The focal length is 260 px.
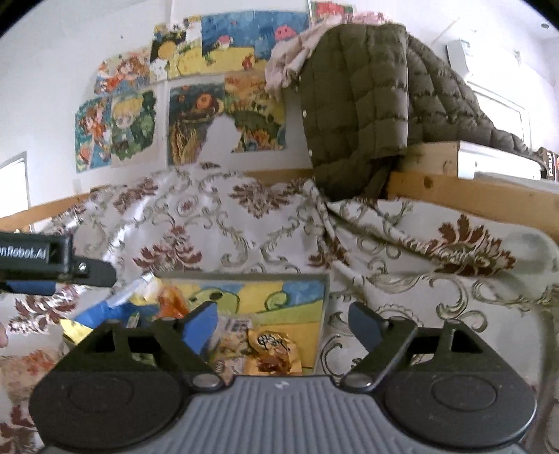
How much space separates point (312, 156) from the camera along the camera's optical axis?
81.7 centimetres

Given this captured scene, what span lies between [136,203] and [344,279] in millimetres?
577

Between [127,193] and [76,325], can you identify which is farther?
[127,193]

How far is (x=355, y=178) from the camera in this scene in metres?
0.670

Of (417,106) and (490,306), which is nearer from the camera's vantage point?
(490,306)

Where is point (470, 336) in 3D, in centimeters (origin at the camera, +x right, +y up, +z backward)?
(6.4, -3.2, -6.7)

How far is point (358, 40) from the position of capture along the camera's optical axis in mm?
548

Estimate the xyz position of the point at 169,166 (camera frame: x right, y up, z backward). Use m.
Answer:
(-0.499, 0.334, -1.035)

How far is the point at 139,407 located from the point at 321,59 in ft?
2.853

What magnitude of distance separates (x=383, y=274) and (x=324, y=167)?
0.476 metres

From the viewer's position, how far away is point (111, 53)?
2.713 feet

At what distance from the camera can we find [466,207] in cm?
32.9

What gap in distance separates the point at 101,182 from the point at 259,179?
30.85 inches

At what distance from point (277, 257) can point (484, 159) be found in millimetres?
490

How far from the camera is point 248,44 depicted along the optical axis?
2.990 feet

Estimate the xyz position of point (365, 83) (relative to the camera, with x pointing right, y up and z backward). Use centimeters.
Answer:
(21.1, 40.7, -55.0)

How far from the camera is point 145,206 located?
622 mm

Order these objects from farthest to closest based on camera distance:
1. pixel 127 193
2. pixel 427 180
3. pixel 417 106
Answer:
pixel 127 193, pixel 417 106, pixel 427 180

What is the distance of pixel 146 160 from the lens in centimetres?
101.2

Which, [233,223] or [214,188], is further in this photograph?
[214,188]

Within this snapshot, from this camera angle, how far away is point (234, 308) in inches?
15.10

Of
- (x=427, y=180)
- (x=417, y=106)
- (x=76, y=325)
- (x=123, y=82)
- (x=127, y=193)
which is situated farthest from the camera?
(x=123, y=82)

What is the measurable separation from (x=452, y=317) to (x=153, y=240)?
1.956 feet
